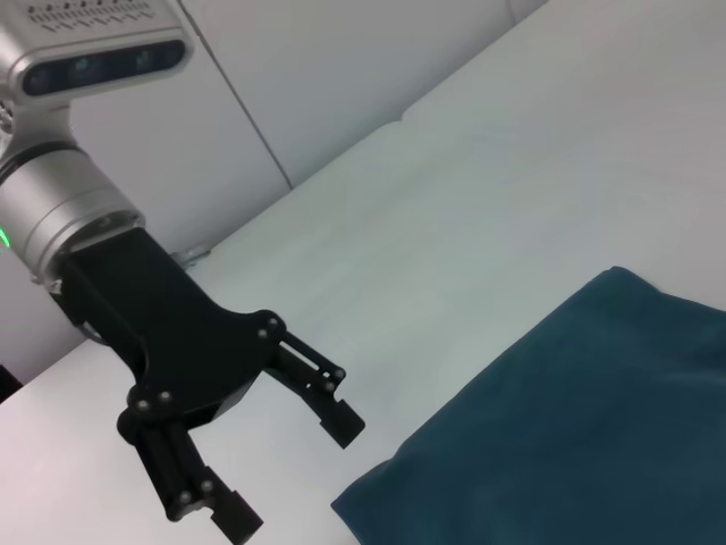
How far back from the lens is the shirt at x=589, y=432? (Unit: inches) about 15.2 inches
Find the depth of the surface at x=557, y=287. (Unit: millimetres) about 487 millimetres
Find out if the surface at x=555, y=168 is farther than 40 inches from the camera no
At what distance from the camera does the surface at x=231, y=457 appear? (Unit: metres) about 0.510 metres
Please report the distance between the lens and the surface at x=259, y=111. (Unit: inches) about 32.5 inches
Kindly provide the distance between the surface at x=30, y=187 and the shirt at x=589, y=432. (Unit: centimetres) about 30.8 centimetres
